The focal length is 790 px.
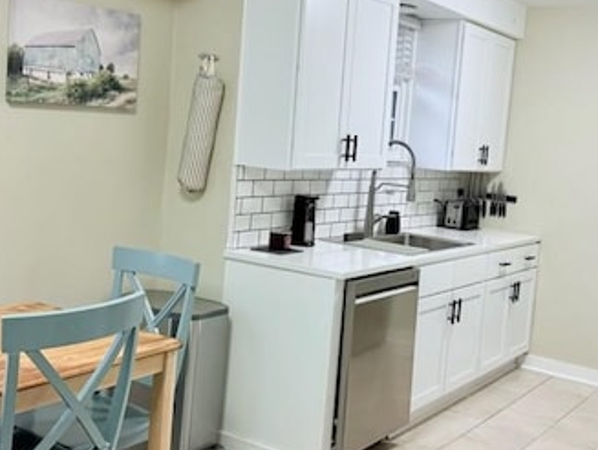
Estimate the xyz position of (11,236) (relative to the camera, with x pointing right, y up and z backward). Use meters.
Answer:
(-1.12, -0.04, -3.19)

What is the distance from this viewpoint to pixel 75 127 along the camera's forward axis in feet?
11.0

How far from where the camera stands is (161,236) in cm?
383

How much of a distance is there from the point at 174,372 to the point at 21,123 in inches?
47.8

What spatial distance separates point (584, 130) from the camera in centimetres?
488

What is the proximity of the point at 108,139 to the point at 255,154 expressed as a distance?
638mm

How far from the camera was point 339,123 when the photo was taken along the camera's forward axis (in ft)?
12.0

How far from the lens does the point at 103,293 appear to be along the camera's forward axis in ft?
11.9

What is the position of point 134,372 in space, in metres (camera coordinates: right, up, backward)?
(-0.50, -0.45, -2.51)

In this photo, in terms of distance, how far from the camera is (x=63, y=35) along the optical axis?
10.6ft

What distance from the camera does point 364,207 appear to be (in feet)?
14.8

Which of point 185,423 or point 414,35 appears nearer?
point 185,423

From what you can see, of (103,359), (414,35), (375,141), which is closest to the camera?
(103,359)

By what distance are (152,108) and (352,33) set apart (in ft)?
3.24

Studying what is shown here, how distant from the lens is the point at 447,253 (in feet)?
13.3

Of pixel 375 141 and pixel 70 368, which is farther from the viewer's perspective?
pixel 375 141

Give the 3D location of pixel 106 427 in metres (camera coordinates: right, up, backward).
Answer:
(-0.55, -0.58, -2.36)

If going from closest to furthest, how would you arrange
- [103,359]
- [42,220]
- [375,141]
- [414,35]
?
[103,359], [42,220], [375,141], [414,35]

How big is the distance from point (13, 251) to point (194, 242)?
808 mm

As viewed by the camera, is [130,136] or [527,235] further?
[527,235]

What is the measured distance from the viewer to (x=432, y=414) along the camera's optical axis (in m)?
4.23

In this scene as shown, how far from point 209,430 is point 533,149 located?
113 inches

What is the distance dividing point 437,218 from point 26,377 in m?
3.44
